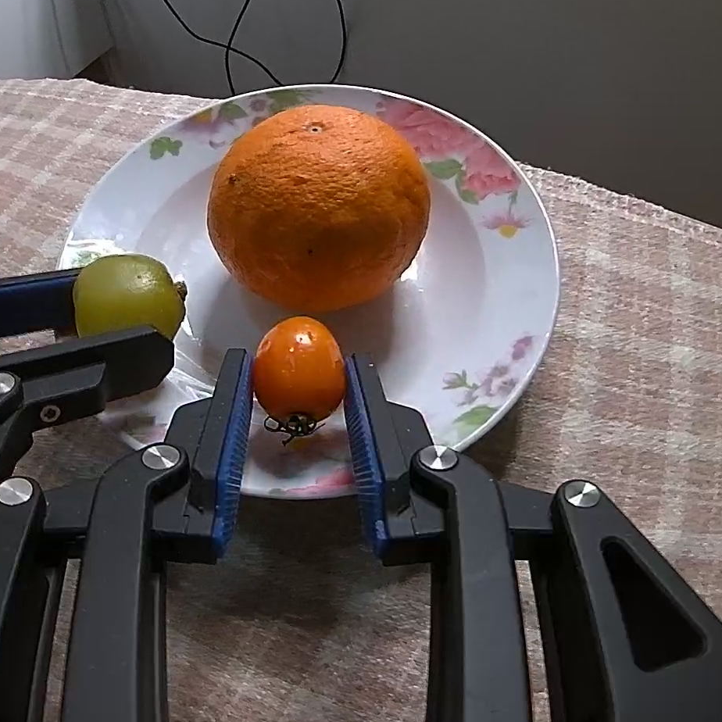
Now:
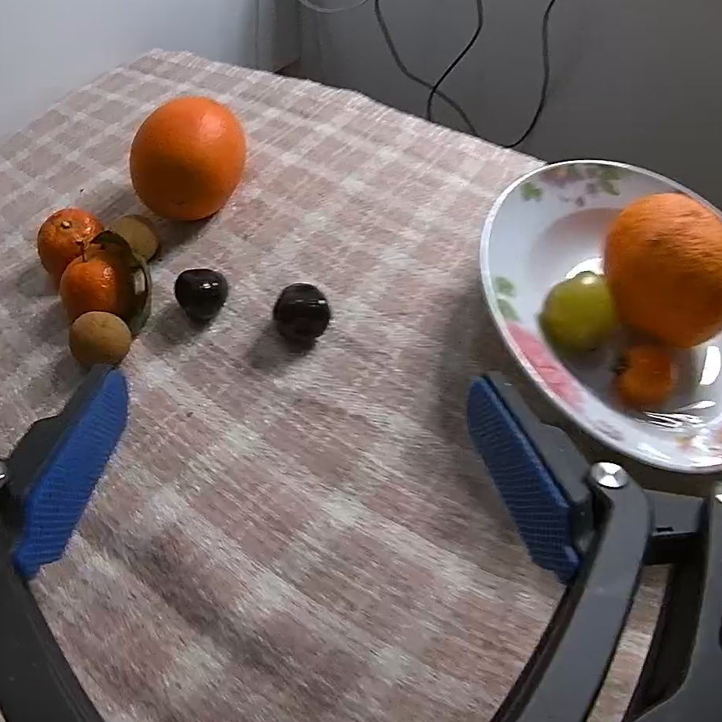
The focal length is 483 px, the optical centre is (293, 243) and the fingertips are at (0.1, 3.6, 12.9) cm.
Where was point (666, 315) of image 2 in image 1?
[257, 275]
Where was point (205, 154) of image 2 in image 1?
out of view
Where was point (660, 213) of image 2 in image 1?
[257, 138]
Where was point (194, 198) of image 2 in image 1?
out of view
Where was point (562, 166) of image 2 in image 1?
[213, 108]
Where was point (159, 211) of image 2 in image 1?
out of view
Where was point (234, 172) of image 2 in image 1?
out of view
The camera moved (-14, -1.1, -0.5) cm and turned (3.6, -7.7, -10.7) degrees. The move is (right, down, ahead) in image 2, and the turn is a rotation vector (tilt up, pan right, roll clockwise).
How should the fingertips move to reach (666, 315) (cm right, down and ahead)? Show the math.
Match in image 1: (257, 275)
Lens distortion: too large to triangulate
Depth ≈ 14.7 cm
Right of the camera ≈ 14.7 cm
Down from the camera ≈ 2.8 cm
From the fingertips = (right, down, depth) - fingertips = (14.7, 2.8, 14.7) - (0.1, 3.6, 12.9) = (14.6, -0.8, 1.8) cm
Would the fingertips close on that exact spot? no
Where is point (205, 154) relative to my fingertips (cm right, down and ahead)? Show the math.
Match in image 1: out of view, so can't triangulate
Depth ≈ 24.0 cm
Right of the camera ≈ -4.4 cm
Down from the camera ≈ -4.6 cm
From the fingertips = (right, down, depth) - fingertips = (-4.4, -4.6, 24.0) - (0.1, 3.6, 12.9) = (-4.5, -8.2, 11.1) cm
Would the fingertips close on that exact spot? no
